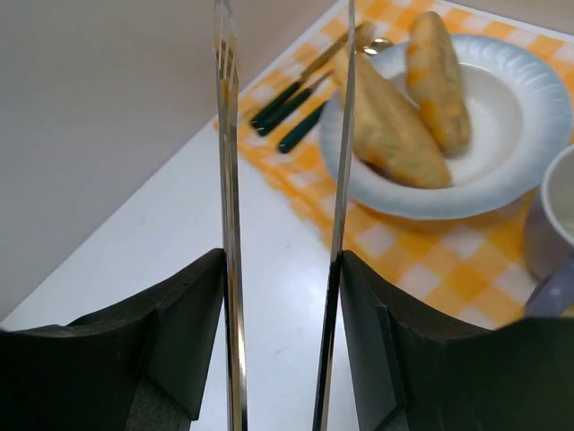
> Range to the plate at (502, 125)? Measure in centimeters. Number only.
31.3
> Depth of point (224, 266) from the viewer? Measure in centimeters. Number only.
14.4
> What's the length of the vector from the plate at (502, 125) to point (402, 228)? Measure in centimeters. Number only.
13.1
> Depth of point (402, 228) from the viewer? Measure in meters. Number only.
0.306
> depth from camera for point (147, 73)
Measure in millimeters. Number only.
388
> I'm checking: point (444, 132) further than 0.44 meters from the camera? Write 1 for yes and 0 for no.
0
